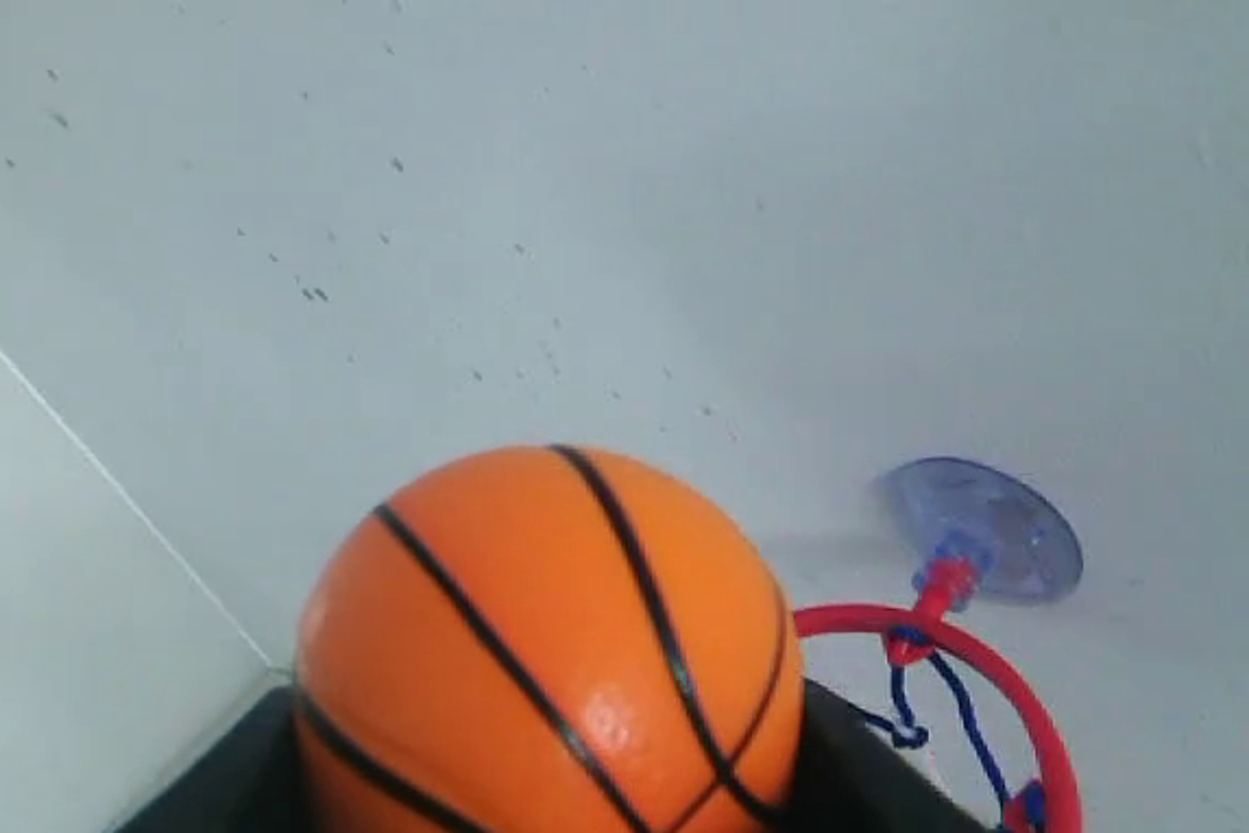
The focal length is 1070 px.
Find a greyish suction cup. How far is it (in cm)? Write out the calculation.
Position in the image: (986, 528)
Opposite edges: (901, 532), (1073, 532)
Size in pixels = 1073 − 901 = 172 px
Actual size ≈ 3.7 cm
Depth = focal length × actual size / size in pixels = 1070 × 3.7 / 172 = 23.0 cm
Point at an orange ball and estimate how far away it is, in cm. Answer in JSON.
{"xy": [548, 718], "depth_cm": 9.2}
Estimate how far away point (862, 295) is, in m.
0.202
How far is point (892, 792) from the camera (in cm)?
9.2
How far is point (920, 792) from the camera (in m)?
0.092
